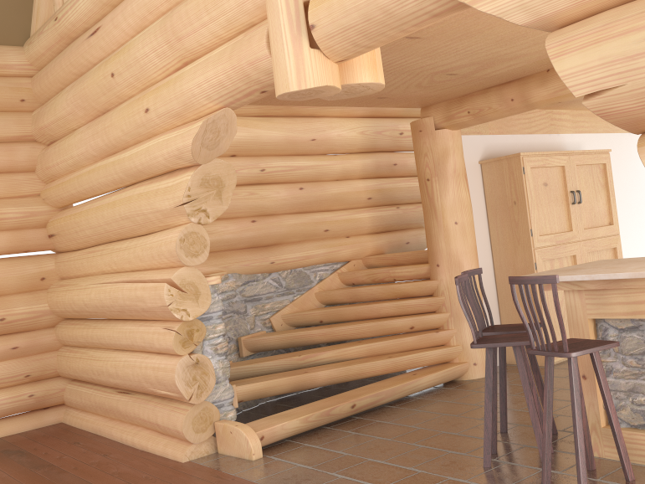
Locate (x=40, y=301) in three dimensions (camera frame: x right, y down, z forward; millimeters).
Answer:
(-3244, 679, 8535)

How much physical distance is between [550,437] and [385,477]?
120cm

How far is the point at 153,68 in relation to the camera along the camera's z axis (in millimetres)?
6131

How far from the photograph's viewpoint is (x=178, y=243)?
6.14m

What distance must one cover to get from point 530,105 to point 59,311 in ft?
18.0

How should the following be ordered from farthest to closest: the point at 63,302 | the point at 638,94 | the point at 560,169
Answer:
1. the point at 560,169
2. the point at 63,302
3. the point at 638,94

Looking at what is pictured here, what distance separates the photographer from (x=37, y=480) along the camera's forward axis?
624 centimetres

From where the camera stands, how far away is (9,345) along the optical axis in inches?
327

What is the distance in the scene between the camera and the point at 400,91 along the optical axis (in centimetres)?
719

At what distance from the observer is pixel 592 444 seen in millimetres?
5048

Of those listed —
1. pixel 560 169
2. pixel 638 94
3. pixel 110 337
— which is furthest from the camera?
pixel 560 169

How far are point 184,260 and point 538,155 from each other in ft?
14.5

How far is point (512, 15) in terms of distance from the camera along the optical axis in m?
3.30

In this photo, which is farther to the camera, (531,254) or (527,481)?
(531,254)

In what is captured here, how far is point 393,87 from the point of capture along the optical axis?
6945mm

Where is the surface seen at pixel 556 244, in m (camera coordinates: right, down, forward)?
(2.70, 0.02, 8.54)

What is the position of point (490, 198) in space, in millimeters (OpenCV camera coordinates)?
(1967, -504, 8680)

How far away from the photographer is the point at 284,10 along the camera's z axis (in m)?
4.43

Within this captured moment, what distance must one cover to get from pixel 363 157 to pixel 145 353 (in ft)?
12.7

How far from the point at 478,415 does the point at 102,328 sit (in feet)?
12.4

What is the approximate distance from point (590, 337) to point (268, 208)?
13.9 feet

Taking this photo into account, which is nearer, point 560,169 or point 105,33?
point 105,33

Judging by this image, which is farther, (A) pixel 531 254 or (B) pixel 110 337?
(A) pixel 531 254
